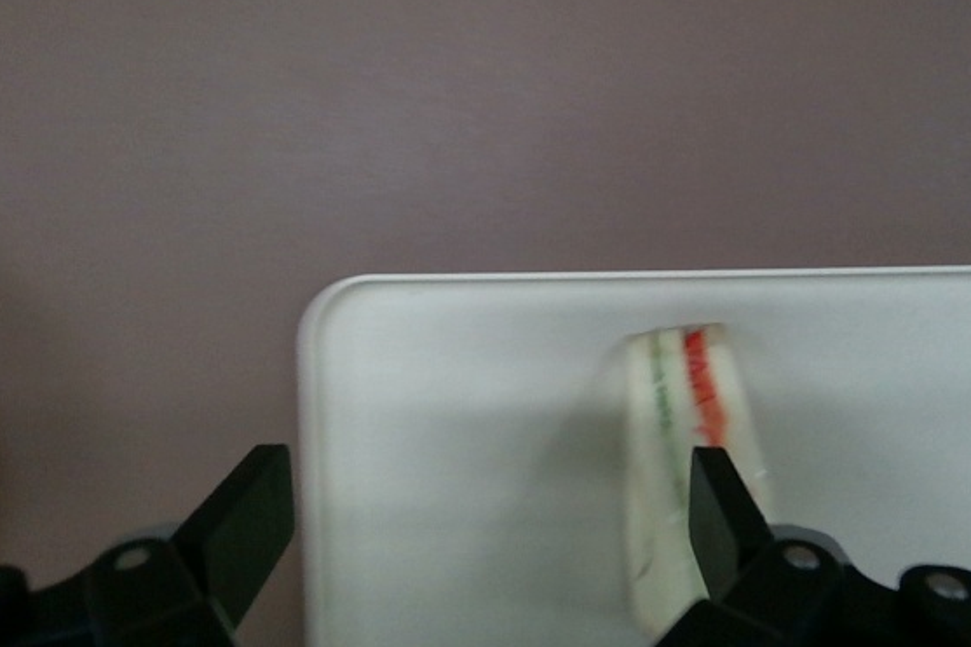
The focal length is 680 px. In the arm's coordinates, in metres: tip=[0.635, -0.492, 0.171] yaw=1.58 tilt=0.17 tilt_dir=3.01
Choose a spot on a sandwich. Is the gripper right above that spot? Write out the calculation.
Sandwich: at (677, 459)
Going straight down, the gripper lands at: (513, 342)
Offset right in the image ≈ 0.078 m
Offset up in the image ≈ -0.056 m
Image right, in the arm's axes = (cos(yaw), sin(yaw)) = (cos(1.58), sin(1.58)) = (-0.009, 1.000)
Image up, in the arm's axes = (-sin(yaw), cos(yaw)) = (-1.000, -0.009)
Move = offset right × image right + offset up × image up = 0.078 × (-0.009, 1.000) + (-0.056) × (-1.000, -0.009) = (0.055, 0.079) m
Goal = tip + move = (0.635, -0.492) + (0.055, 0.079) = (0.690, -0.413) m
Distance to move = √(0.055² + 0.079²) = 0.096 m
Lined up (within 0.02 m)? 0.096 ≥ 0.02, so no
